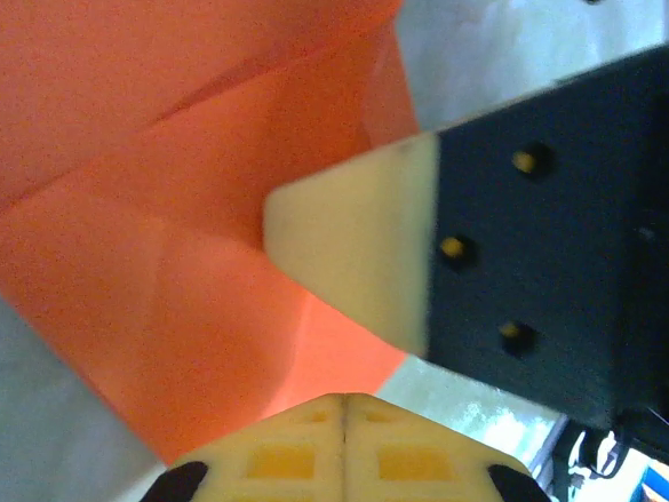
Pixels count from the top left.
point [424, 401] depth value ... 160 millimeters
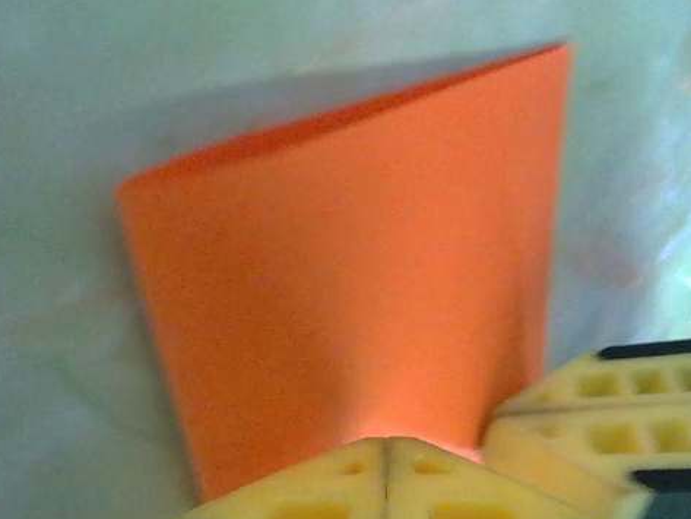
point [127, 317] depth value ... 72 millimeters
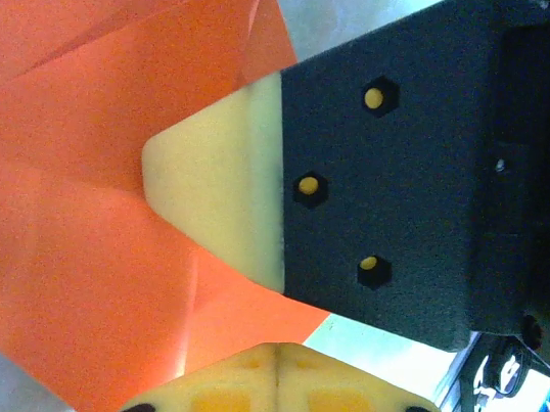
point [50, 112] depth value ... 75 millimeters
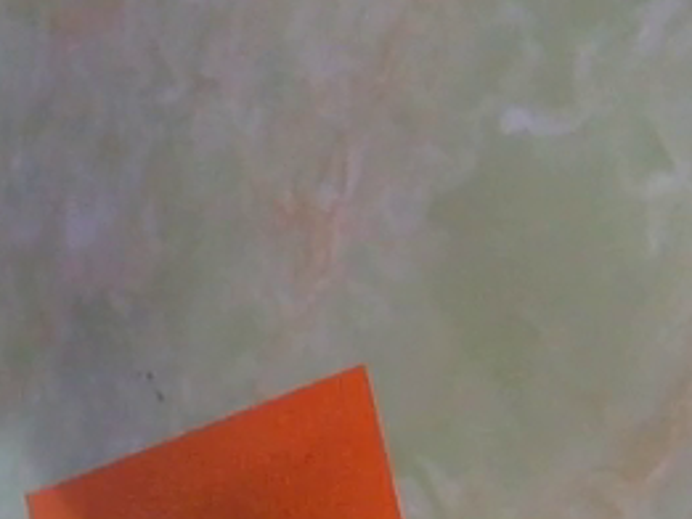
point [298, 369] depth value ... 258 millimeters
